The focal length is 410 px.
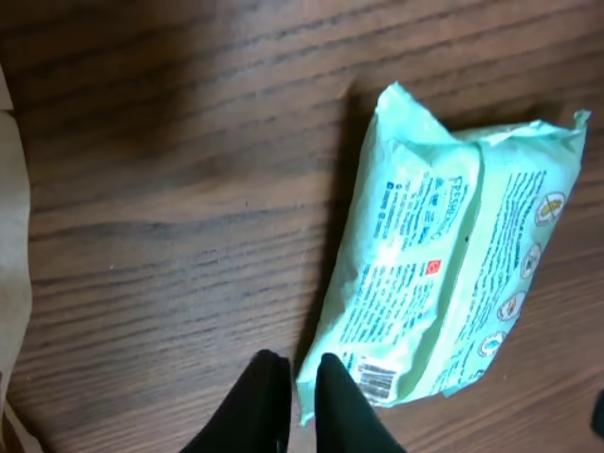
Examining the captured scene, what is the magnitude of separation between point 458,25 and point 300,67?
4.6cm

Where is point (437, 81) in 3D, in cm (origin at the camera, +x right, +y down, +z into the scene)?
(3.9, -4.2, 11.8)

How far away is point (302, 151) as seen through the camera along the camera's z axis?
0.116 m

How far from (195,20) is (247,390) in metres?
0.080

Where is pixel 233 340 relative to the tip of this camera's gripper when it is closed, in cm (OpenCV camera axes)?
(-2.2, 0.6, 4.8)

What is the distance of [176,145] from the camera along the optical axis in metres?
0.105

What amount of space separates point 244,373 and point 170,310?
0.057m

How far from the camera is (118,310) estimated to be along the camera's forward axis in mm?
123

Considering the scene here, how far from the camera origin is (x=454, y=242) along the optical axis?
0.120 meters

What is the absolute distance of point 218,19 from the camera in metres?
0.094

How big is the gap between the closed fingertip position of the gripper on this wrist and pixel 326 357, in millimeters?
12

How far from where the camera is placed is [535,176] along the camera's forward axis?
0.118 meters

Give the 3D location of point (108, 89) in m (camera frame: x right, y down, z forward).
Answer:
(-0.045, -0.032, 0.094)

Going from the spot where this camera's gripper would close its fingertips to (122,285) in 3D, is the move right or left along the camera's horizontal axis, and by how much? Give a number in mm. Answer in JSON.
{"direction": "left", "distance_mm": 51}

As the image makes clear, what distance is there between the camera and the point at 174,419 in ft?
0.505

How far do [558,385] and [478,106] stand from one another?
19.2 centimetres

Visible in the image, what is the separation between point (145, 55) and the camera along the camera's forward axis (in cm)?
9.3

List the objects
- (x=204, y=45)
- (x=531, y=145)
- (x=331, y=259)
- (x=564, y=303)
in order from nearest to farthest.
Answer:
(x=204, y=45) → (x=531, y=145) → (x=331, y=259) → (x=564, y=303)

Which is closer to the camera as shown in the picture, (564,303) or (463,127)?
(463,127)

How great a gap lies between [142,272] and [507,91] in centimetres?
12.4

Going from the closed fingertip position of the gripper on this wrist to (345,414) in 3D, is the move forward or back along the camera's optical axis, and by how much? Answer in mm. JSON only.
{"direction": "back", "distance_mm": 31}

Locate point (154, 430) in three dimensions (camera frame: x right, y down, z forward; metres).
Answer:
(-0.056, 0.078, 0.154)

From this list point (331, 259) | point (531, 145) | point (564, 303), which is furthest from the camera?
point (564, 303)

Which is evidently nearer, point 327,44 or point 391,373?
point 327,44

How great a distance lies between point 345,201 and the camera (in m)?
0.129

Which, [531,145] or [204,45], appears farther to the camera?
[531,145]

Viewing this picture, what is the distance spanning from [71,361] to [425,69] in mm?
139
